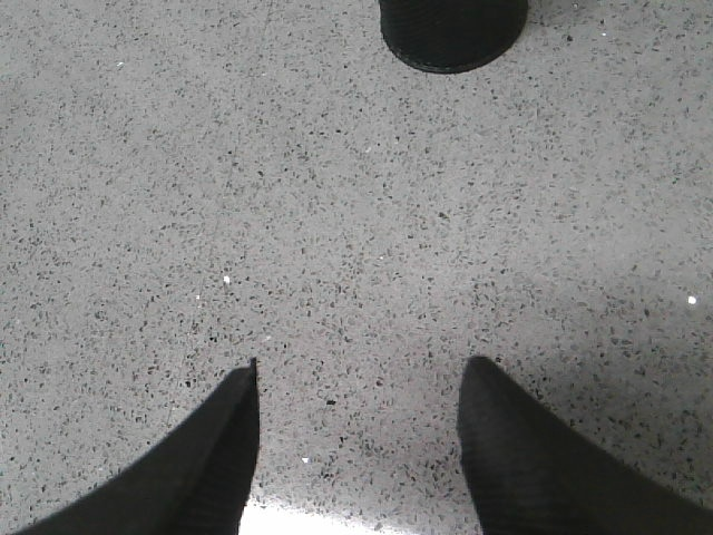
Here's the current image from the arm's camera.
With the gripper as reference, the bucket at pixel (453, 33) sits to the right.
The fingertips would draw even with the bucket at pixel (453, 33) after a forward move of 205mm.
